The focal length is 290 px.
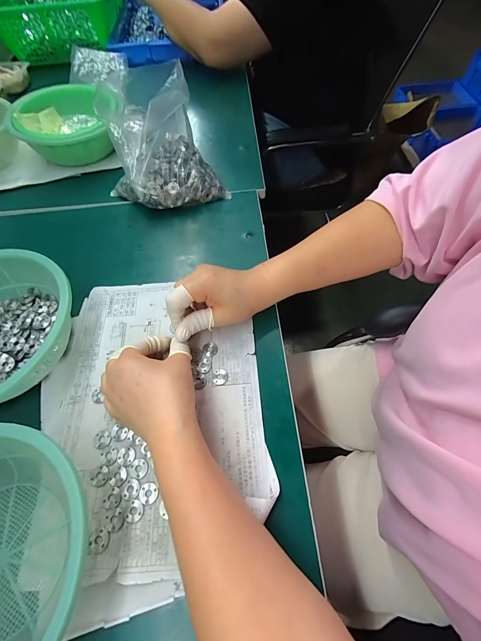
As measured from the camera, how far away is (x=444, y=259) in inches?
11.84

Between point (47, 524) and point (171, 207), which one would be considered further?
point (171, 207)

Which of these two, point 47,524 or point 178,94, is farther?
point 178,94

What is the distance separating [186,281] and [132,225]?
0.669 ft

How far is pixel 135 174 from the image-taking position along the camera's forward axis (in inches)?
16.31

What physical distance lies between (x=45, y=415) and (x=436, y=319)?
0.388 meters

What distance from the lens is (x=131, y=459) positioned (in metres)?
0.274

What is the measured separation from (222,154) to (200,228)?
178 mm

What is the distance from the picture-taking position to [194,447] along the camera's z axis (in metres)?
0.218

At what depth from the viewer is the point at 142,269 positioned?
0.387 m

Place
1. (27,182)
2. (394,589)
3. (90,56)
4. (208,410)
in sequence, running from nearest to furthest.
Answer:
(208,410), (394,589), (27,182), (90,56)

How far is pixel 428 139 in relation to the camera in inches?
57.20

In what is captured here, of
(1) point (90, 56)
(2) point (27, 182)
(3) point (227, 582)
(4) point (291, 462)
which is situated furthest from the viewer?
(1) point (90, 56)

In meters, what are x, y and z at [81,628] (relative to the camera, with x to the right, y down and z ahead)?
(-0.117, 0.227, 0.213)

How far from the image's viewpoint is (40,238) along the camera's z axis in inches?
16.50

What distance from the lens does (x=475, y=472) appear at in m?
0.186

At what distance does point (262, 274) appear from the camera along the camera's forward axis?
0.312 metres

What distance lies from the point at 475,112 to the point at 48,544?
2.164 meters

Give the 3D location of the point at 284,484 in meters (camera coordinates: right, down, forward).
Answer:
(0.039, 0.146, 0.258)

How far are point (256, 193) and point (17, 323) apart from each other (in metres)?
0.370

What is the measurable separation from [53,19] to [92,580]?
3.341 ft

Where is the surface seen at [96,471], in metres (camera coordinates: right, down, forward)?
(-0.134, 0.141, 0.270)

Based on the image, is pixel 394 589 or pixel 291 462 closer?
pixel 291 462
